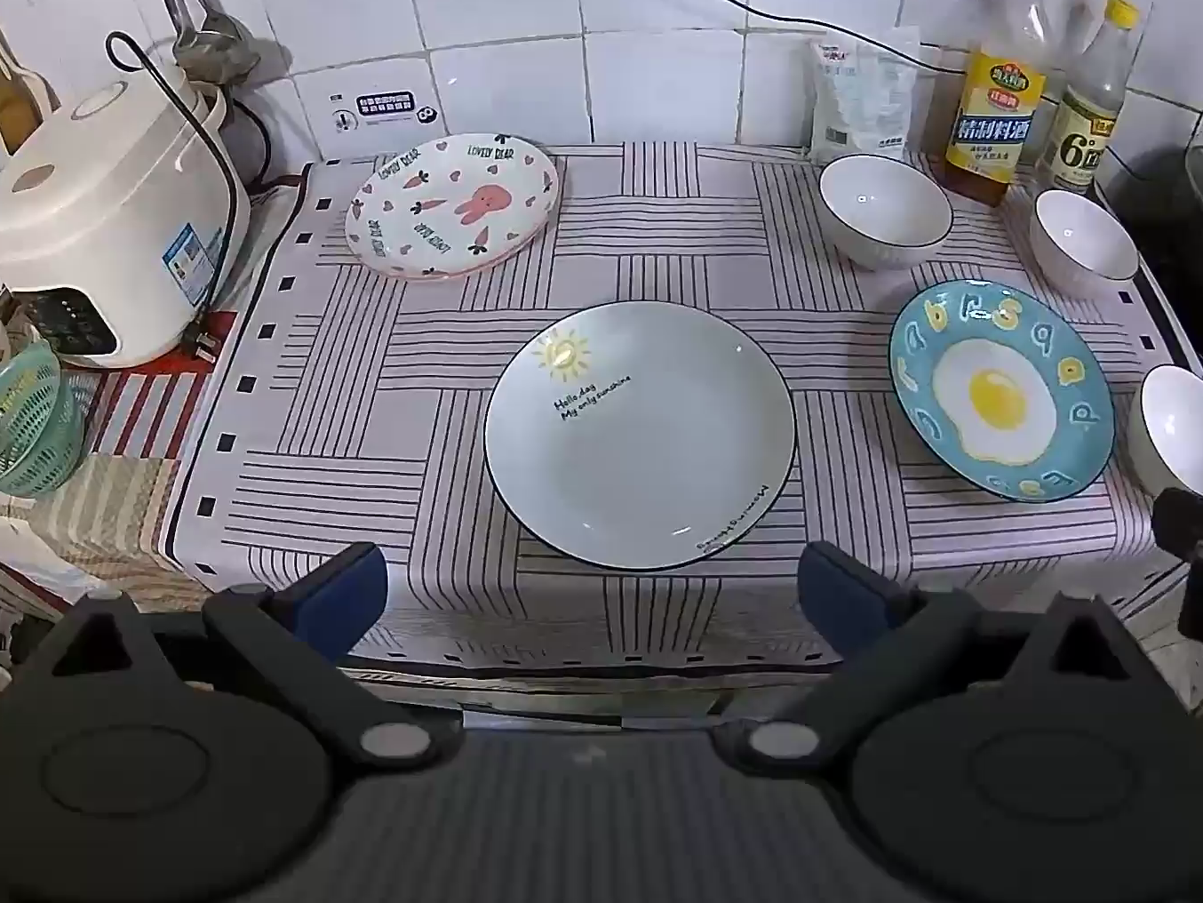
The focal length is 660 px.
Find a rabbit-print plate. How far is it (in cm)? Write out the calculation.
Position in the image: (452, 204)
Opposite edges: (343, 233), (559, 179)
Size in pixels = sqrt((559 - 343)^2 + (233 - 179)^2) = 223 px
Actual size: about 19.8 cm
Depth = focal length * actual size / size in pixels = 660 * 19.8 / 223 = 58.6 cm
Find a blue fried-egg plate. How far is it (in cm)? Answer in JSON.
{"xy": [1000, 390], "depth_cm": 42.7}
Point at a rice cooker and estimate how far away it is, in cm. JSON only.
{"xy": [106, 210], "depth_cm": 38.9}
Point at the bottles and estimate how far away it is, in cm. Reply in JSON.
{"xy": [1081, 127], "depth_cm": 45.1}
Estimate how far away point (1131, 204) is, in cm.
58.8
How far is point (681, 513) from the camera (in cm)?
40.0
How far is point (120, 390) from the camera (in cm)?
50.8
